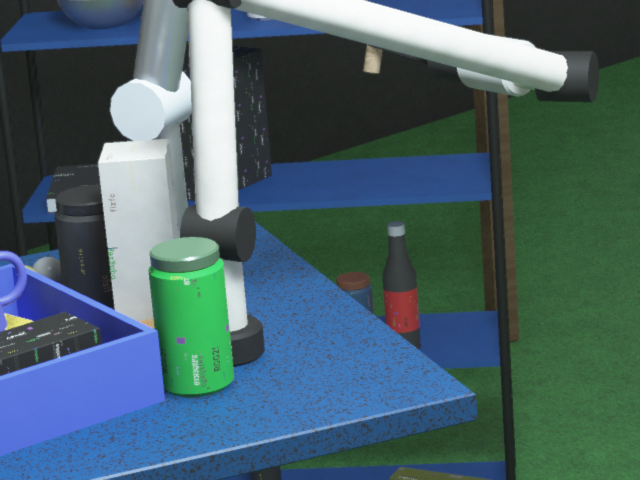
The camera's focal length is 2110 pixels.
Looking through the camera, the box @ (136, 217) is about 2.25 m away.
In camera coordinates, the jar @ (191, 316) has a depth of 2.08 m.
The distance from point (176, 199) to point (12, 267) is 0.24 m.
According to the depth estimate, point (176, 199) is 2.47 m from the camera.
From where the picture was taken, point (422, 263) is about 5.12 m away.
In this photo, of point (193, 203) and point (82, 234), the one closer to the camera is point (82, 234).
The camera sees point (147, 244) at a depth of 2.26 m.
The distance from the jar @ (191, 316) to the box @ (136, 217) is 0.21 m.
